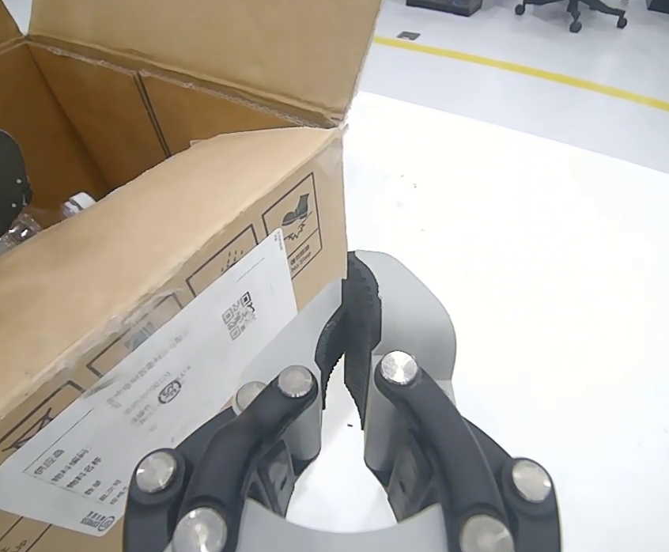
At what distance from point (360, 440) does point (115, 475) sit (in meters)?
0.140

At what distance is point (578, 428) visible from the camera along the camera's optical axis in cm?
23.2

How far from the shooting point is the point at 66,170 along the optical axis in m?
0.364

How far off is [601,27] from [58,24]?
303.0 centimetres

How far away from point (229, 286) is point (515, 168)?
36.5cm

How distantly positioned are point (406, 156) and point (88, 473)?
392 millimetres

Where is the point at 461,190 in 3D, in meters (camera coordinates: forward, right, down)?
(0.384, 0.129, -0.086)

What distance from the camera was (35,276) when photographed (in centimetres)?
14.2

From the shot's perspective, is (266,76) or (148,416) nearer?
(148,416)

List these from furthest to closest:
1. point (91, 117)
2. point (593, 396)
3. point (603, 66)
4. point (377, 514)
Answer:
point (603, 66), point (91, 117), point (593, 396), point (377, 514)

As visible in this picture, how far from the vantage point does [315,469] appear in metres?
0.230

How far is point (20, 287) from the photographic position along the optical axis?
138mm

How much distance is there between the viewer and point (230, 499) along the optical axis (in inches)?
2.49

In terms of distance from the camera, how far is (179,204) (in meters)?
0.158

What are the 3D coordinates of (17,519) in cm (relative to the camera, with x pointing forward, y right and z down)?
(11.6, -10.0, 7.7)

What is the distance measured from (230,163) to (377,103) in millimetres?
389

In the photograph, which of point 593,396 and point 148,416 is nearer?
point 148,416

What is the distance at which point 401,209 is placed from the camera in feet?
1.220

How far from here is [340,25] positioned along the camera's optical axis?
0.547 ft

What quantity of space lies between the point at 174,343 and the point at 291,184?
7.6cm

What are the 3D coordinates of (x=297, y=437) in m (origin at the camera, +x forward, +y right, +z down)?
(0.085, -0.009, 0.037)

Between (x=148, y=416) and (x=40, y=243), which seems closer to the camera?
(x=148, y=416)

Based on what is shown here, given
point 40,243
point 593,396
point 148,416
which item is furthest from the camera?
point 593,396
